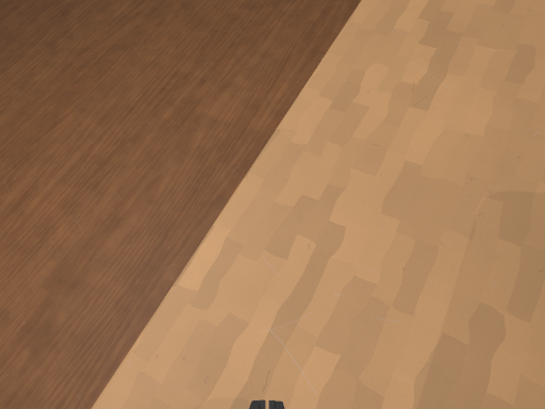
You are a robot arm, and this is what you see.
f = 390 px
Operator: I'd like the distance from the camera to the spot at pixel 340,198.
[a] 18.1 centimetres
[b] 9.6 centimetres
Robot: a
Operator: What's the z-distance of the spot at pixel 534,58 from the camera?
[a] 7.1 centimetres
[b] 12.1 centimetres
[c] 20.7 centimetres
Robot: c
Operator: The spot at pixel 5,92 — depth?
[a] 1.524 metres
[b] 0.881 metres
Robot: a
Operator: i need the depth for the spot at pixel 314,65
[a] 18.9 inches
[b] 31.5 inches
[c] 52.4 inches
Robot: c
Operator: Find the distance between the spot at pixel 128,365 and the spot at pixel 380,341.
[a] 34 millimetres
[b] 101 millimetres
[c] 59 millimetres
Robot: b
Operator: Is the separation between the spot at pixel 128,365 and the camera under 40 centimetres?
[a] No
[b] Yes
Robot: b
